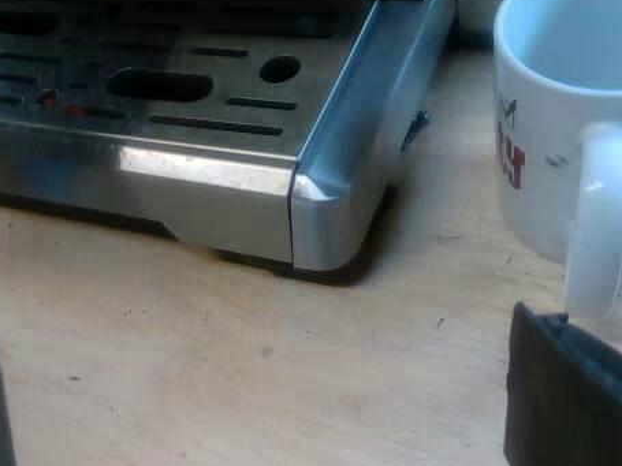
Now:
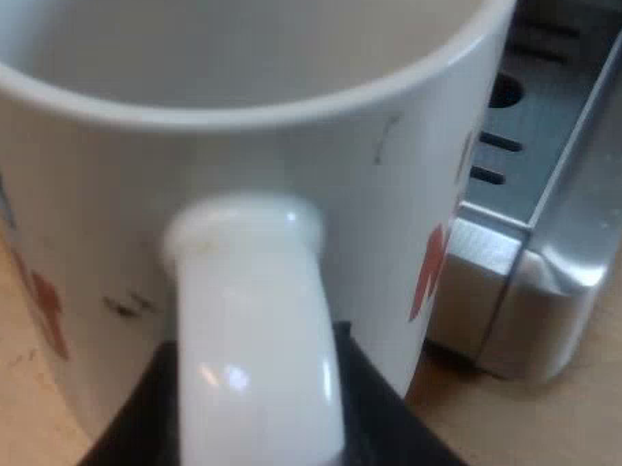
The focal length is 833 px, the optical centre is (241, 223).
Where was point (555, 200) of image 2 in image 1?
[320, 136]
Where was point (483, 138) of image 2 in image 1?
[274, 106]
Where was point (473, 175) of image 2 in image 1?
[266, 133]
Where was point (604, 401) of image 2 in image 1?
[402, 274]
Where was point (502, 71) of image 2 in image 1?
[289, 54]
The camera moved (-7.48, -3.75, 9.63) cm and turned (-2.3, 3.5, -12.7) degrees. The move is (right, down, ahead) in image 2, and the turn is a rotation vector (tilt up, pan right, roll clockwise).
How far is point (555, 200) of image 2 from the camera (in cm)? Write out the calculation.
In image 1: (320, 136)
Lens distortion: small
With the camera's turn undone = (320, 136) rotated by (2.3, -3.5, 12.7) degrees = (290, 117)
Shift in x = 290 - 555 = -265 px
Pixels from centre = 290 - 241 = 49 px
Depth = (focal length * move right - pixels from centre * move ahead) / shift = (833 * (-7.48) - 49 * 9.63) / (-265) = (-6230.84 - 471.87) / (-265) = -6702.71 / (-265) = 25.3 cm
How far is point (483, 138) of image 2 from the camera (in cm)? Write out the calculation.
In image 1: (274, 106)
Lens distortion: small
With the camera's turn undone = (274, 106) rotated by (2.3, -3.5, 12.7) degrees = (252, 77)
Shift in x = 252 - 483 = -231 px
Pixels from centre = 252 - 241 = 11 px
Depth = (focal length * move right - pixels from centre * move ahead) / shift = (833 * (-7.48) - 11 * 9.63) / (-231) = (-6230.84 - 105.93) / (-231) = -6336.77 / (-231) = 27.4 cm
